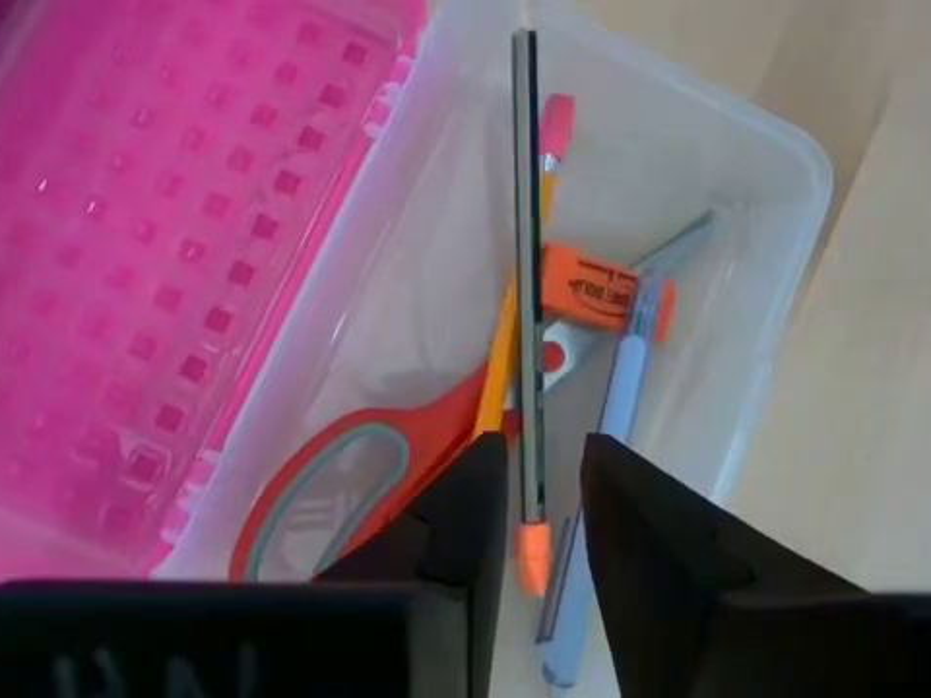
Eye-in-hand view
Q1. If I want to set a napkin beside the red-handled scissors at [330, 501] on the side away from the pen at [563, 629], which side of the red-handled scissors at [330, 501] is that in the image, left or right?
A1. left

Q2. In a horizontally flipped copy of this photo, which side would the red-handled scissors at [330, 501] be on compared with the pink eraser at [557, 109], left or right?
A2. right

